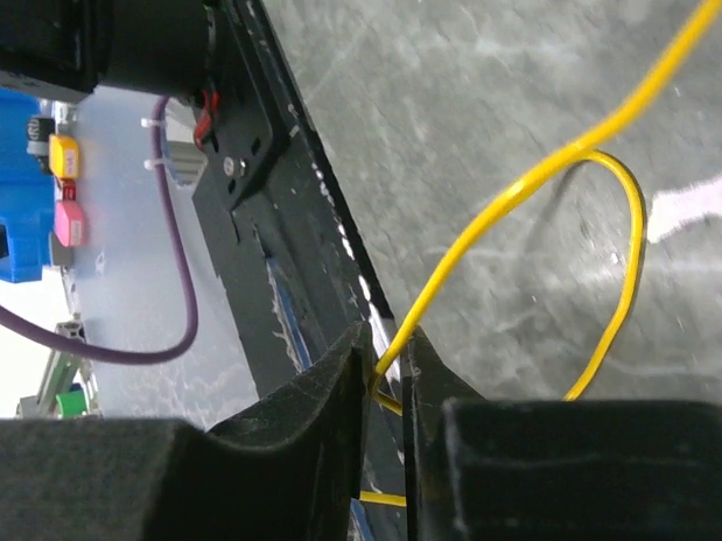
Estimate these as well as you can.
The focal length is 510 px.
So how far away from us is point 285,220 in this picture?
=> 27.4cm
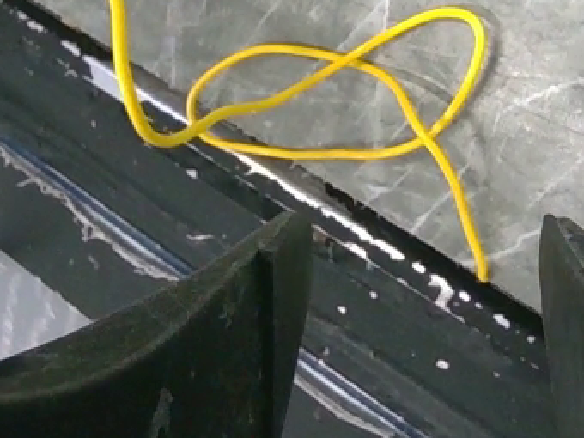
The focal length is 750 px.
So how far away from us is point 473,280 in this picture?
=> 23.2cm
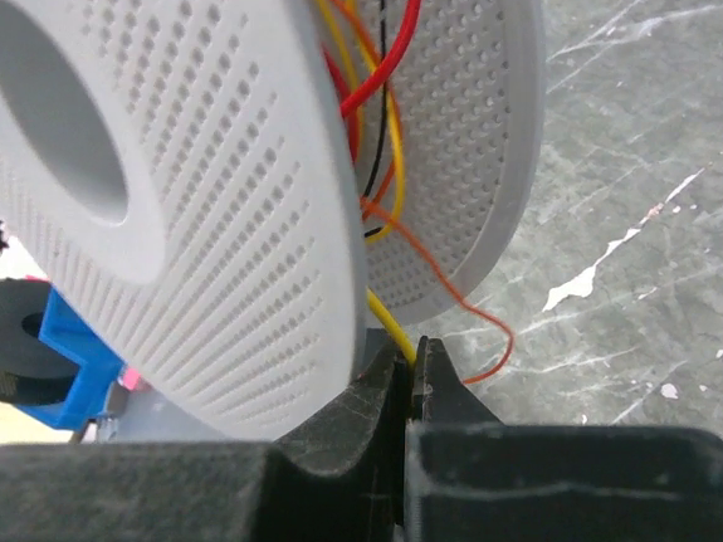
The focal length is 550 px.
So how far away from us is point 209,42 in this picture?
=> 9.1cm
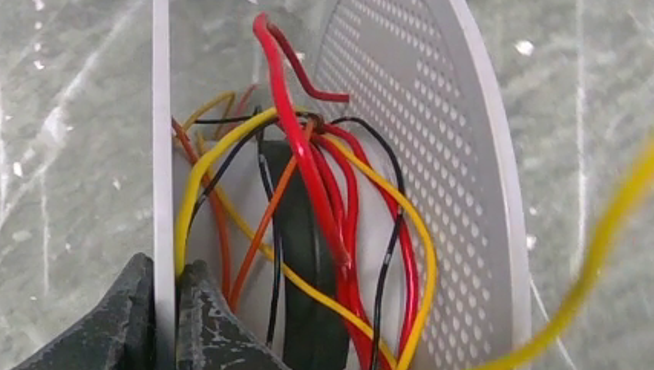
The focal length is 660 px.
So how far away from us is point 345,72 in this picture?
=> 21.5cm
